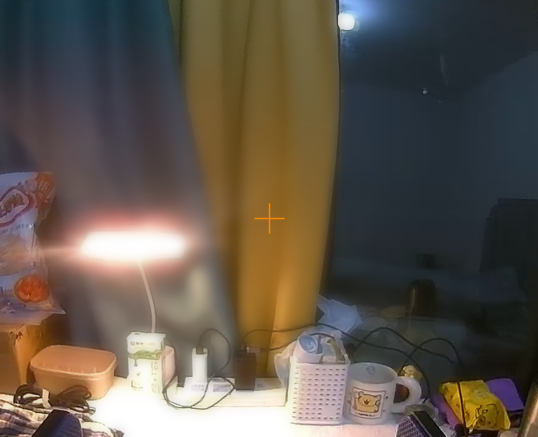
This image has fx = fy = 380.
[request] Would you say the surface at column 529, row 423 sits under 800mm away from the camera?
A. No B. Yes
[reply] B
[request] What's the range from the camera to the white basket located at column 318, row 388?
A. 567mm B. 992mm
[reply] A
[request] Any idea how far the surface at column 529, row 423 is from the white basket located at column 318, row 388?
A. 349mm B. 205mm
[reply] A
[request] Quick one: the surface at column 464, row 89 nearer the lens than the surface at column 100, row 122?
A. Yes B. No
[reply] B
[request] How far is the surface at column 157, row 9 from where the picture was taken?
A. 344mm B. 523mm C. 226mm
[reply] B
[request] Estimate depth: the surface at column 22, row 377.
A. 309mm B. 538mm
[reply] B
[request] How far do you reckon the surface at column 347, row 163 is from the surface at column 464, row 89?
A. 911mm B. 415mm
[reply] B
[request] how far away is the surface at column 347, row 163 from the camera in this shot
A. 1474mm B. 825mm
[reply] B
